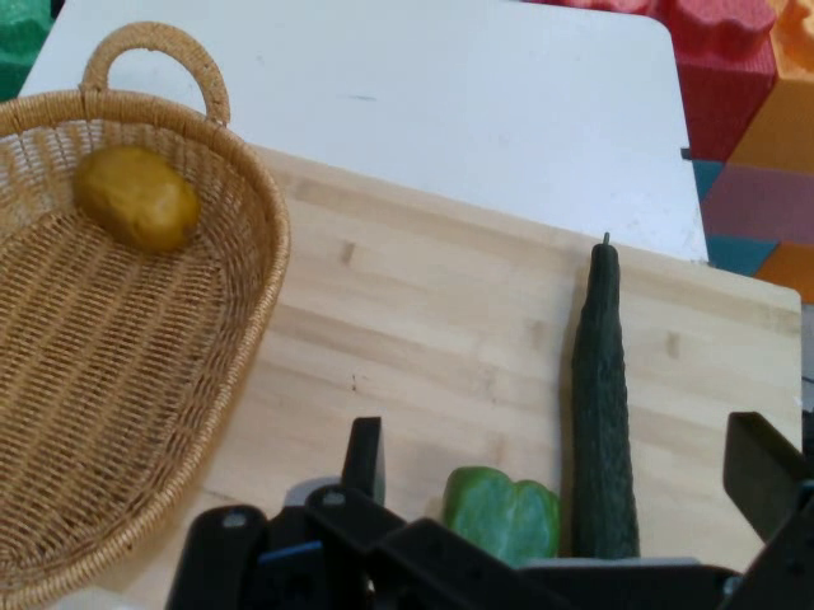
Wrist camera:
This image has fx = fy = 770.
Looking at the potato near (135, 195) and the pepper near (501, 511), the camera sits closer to the pepper.
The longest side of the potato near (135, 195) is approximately 0.09 m.
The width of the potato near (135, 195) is 0.06 m.
